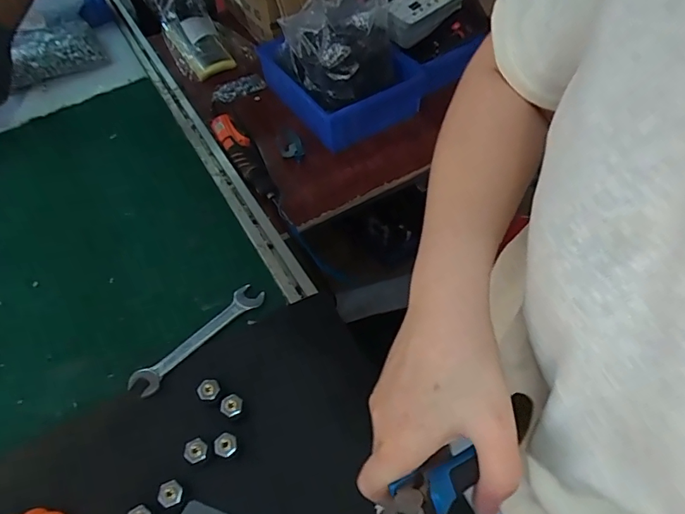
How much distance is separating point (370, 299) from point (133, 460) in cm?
71.9

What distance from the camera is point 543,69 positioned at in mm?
283

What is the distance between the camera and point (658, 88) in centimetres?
19.1

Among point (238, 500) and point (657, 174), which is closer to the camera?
point (657, 174)

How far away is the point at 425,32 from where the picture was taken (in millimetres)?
882

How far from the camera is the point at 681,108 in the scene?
0.606 feet

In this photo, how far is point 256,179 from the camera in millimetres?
760

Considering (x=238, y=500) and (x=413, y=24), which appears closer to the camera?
(x=238, y=500)

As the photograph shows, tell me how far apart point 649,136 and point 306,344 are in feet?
1.320

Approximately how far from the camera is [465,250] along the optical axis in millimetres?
284

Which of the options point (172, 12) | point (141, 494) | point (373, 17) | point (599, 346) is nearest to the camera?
point (599, 346)

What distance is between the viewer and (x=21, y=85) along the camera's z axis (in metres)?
0.970

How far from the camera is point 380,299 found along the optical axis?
114.0 cm

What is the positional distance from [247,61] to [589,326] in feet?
3.200

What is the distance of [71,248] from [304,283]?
1.275ft

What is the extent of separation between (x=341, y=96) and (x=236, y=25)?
0.544 m

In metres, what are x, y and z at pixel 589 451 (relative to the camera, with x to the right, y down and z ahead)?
(0.118, 0.093, 0.231)

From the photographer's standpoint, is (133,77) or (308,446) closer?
(308,446)

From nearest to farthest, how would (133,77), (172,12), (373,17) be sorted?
(373,17) → (133,77) → (172,12)

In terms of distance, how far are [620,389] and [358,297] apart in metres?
0.933

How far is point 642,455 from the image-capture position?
0.199 m

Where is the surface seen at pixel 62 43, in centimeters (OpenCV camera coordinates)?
(-61.6, -46.8, 98.8)

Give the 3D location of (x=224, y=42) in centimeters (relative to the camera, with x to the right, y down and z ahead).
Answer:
(-26.9, -48.8, 104.4)
